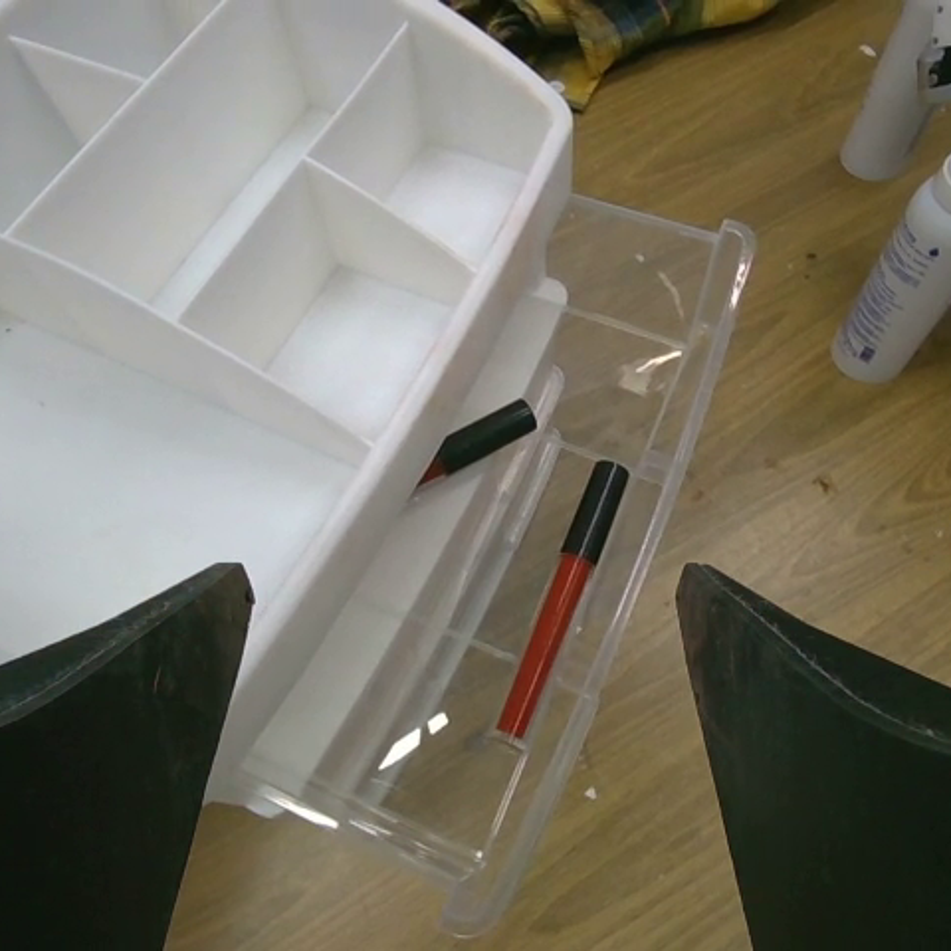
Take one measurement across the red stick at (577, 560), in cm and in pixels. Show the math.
Real size ≈ 10.1 cm
Opposite edges: (510, 738), (615, 462)
Size in pixels = sqrt((615 - 510)^2 + (738 - 462)^2) = 295 px
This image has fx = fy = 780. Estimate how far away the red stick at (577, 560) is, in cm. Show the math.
Distance = focal length * real size / size in pixels = 780 * 10.1 / 295 = 26.7 cm
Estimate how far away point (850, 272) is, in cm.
49.3
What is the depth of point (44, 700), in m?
0.084
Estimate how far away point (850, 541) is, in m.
0.419
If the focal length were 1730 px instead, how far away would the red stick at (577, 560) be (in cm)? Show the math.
Distance = focal length * real size / size in pixels = 1730 * 10.1 / 295 = 59.2 cm
